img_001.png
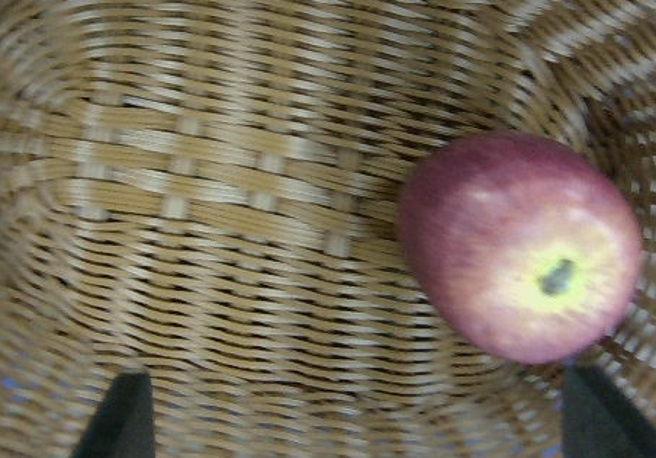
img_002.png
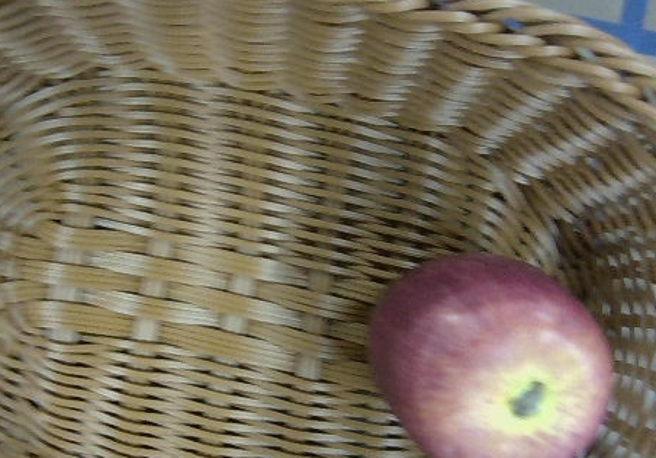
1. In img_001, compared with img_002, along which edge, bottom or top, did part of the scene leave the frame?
top
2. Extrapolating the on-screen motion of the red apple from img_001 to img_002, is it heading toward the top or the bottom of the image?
the bottom
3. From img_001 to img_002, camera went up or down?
up
